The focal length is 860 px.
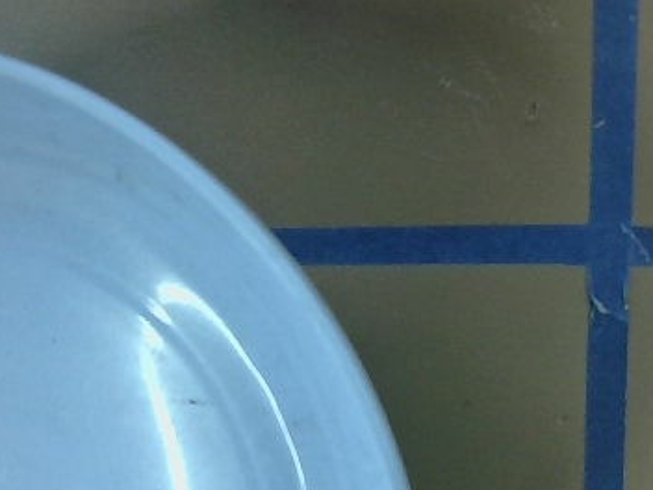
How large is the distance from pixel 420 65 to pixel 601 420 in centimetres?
9.9

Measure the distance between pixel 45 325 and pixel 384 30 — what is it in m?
0.106

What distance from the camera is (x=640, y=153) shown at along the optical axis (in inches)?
7.91

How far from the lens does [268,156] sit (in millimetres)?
221

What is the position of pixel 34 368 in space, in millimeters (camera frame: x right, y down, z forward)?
(-69, 29, 204)

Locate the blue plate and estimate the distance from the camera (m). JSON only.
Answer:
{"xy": [34, 405], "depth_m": 0.207}

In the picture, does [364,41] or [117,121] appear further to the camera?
[364,41]

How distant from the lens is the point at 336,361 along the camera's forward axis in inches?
7.18

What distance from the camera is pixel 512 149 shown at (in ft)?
0.680

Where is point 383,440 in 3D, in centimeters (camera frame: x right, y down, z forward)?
(1.2, 4.2, 18.1)

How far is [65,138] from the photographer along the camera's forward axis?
17.8cm

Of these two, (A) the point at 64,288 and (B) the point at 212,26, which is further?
(B) the point at 212,26

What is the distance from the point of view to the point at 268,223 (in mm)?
224

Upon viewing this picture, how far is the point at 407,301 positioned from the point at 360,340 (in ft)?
0.053

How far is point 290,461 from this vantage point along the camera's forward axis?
0.195m

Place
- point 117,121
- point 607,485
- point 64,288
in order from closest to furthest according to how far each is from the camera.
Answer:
point 117,121
point 64,288
point 607,485

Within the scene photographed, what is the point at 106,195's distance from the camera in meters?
0.184

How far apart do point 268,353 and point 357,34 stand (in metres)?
0.080
